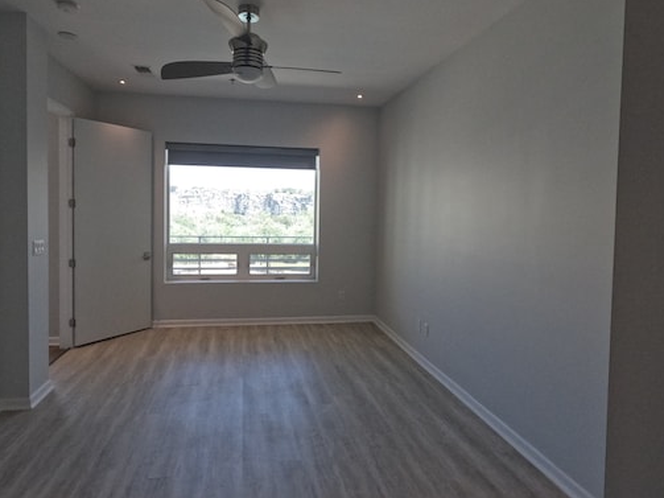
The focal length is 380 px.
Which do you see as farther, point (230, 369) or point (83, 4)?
point (230, 369)

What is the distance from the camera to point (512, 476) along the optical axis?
89.5 inches

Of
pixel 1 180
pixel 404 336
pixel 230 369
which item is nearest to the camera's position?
pixel 1 180

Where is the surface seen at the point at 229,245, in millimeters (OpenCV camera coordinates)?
(-1307, -61, 4720)

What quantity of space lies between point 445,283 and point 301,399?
4.97 feet

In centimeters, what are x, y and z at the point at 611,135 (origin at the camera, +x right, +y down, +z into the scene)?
(129, -53, 185)

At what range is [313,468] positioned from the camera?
2.21 m

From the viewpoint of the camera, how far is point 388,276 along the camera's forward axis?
4.62m

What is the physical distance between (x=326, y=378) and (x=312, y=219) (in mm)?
2193

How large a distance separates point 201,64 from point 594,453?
3.08m

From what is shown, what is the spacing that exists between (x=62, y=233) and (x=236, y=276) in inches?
76.7

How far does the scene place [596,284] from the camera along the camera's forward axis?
6.51 ft

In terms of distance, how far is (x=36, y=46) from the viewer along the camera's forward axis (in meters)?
2.53

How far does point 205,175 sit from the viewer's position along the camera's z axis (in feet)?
14.9

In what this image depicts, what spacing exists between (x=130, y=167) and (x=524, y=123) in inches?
149

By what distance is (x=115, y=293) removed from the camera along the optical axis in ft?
13.3

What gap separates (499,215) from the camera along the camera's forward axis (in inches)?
105

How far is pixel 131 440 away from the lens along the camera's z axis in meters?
2.36

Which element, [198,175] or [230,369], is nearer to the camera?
[230,369]

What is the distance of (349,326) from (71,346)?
9.99 ft

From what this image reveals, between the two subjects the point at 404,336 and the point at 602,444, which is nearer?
the point at 602,444

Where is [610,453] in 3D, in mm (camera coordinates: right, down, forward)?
(523, 384, 801)

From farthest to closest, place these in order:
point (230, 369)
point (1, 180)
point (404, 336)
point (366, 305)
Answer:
1. point (366, 305)
2. point (404, 336)
3. point (230, 369)
4. point (1, 180)
